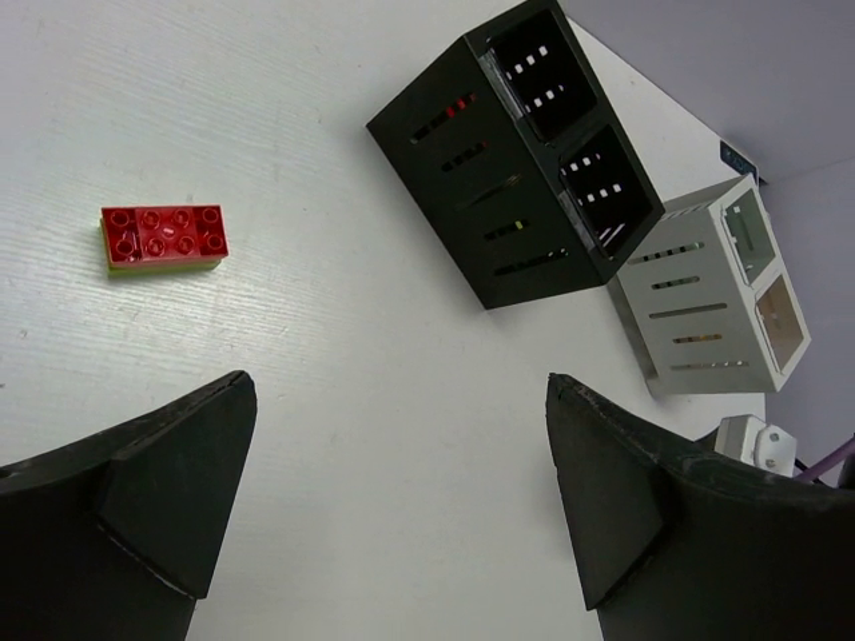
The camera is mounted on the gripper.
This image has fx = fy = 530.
- Looking at a transparency of this image from its reverse side, is the red-on-green lego at (174,237) to the left or right?
- right
- If air were blown at the red-on-green lego at (174,237) from the photo's middle outward, which way would the red-on-green lego at (174,237) be pushed, left or right?
- left
- Which side edge of the frame is the white container at (708,287) closest to: left or right?
- right
